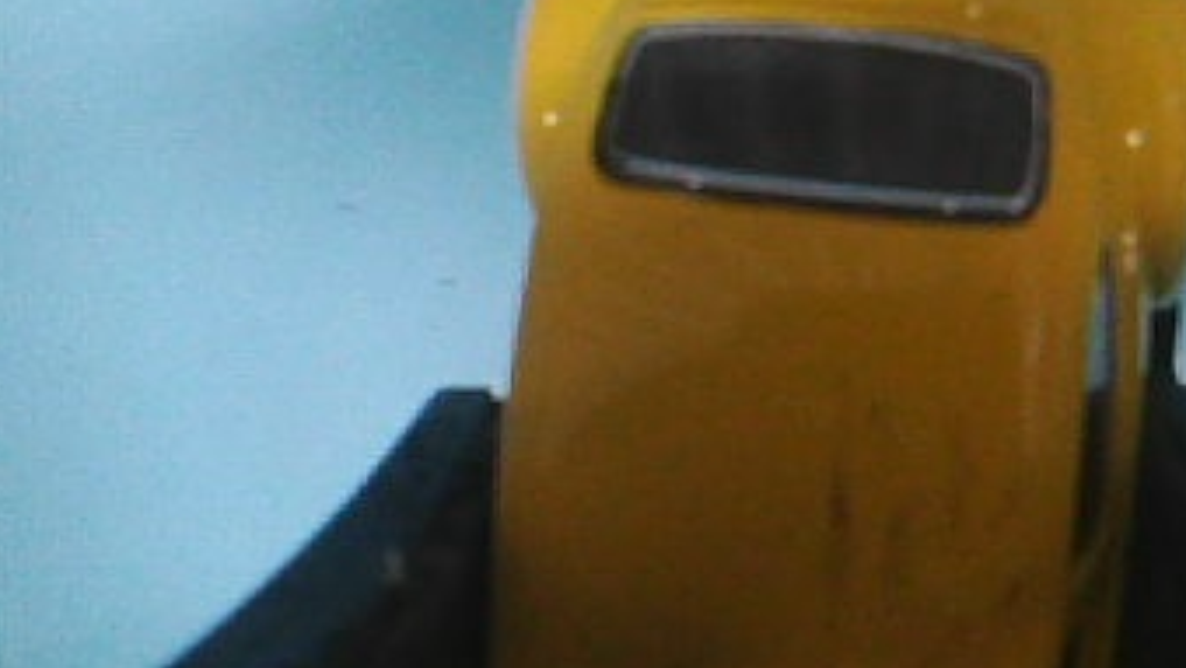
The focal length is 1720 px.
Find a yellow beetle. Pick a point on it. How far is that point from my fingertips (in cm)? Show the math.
Where the fingertips would meet: at (811, 603), depth ≈ 11.6 cm
Yellow beetle: at (865, 50), depth ≈ 10.0 cm
Forward = object depth - fingertip depth = 10.0 - 11.6 = -1.6 cm
Right of the fingertips ≈ 0.3 cm
Down from the fingertips ≈ -3.7 cm
Straight-line distance = √(forward² + right² + down²) = √((-1.6)² + 0.3² + (-3.7)²) = 4.0 cm
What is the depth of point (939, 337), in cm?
9.4
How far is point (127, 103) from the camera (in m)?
0.224
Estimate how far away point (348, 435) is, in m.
0.223
